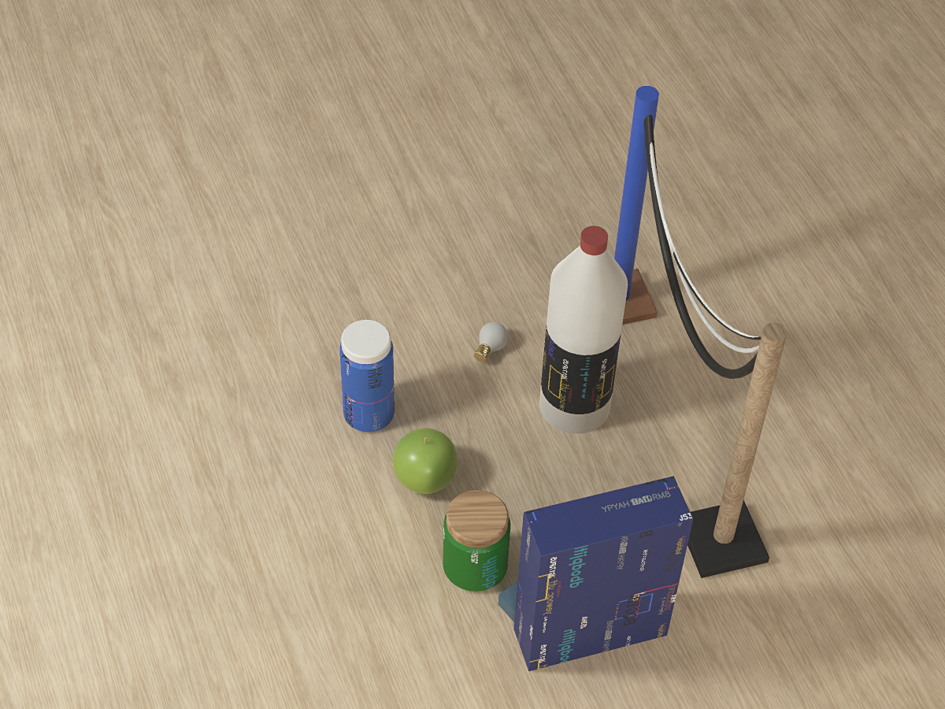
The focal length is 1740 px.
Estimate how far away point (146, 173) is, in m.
2.390
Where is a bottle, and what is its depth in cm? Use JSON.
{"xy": [583, 335], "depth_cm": 198.5}
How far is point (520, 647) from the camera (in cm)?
194.4
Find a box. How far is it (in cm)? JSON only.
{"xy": [600, 572], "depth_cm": 180.3}
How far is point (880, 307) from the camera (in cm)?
227.2
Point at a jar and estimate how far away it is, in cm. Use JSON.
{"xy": [367, 376], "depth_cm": 203.4}
